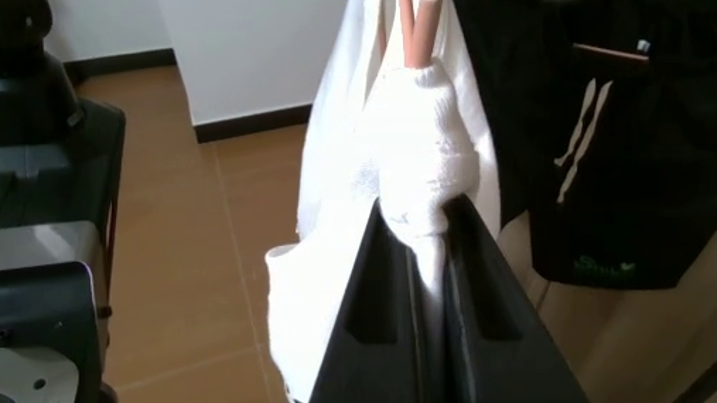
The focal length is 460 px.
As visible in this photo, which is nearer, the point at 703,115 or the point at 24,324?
the point at 24,324

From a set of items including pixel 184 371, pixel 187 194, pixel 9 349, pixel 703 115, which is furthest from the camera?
pixel 187 194

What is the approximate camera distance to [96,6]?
211.4cm

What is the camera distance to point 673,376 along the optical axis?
84.5 cm

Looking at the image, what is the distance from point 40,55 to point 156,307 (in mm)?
1061

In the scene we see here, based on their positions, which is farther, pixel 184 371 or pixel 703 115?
pixel 184 371

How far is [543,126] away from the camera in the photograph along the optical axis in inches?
24.00

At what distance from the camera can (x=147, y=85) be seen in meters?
2.313

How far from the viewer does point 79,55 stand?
2.224 metres

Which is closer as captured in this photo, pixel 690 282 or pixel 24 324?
pixel 24 324

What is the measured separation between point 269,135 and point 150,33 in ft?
2.706

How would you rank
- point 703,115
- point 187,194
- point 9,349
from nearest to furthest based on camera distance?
point 9,349 < point 703,115 < point 187,194

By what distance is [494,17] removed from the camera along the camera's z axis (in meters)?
0.569

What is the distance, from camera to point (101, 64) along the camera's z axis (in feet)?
7.448

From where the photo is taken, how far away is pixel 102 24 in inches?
85.33

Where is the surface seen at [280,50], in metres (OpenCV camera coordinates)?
(-0.306, -0.610, 1.872)

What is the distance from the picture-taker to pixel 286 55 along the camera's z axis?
6.199ft

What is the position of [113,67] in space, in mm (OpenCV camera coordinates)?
(-1185, -654, 2295)

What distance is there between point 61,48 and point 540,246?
2332mm

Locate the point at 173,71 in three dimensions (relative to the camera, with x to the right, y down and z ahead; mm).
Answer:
(-949, -672, 2422)

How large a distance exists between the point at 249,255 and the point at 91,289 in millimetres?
1148

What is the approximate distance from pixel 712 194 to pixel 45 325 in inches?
29.56

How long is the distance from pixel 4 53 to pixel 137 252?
1.211m
